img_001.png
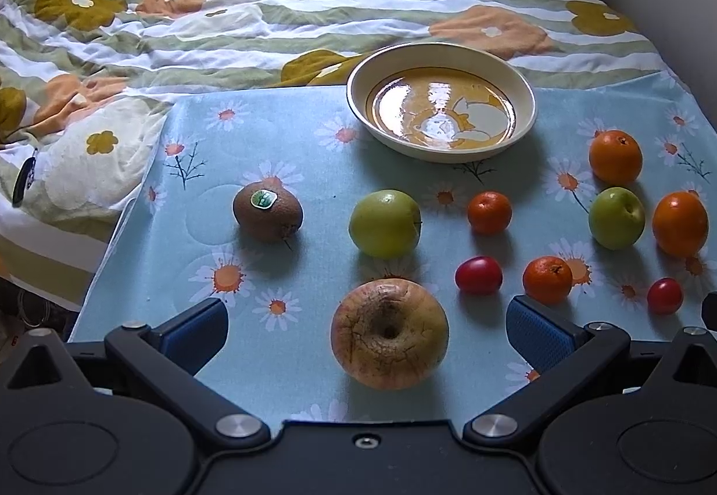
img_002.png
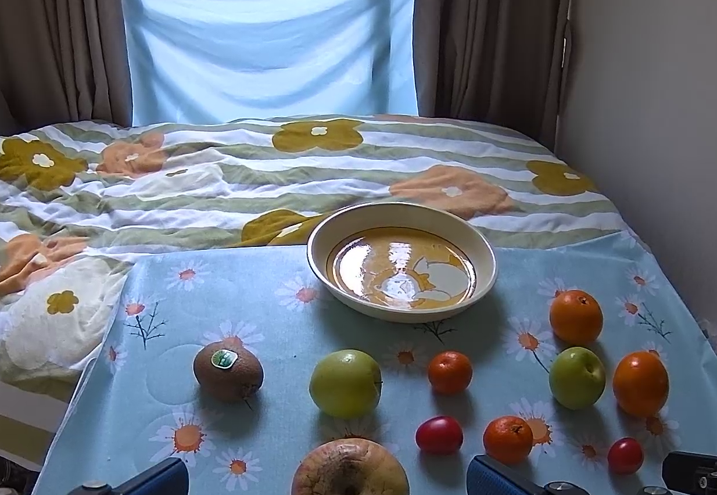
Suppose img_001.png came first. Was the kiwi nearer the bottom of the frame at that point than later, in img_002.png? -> no
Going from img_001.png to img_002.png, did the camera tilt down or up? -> up
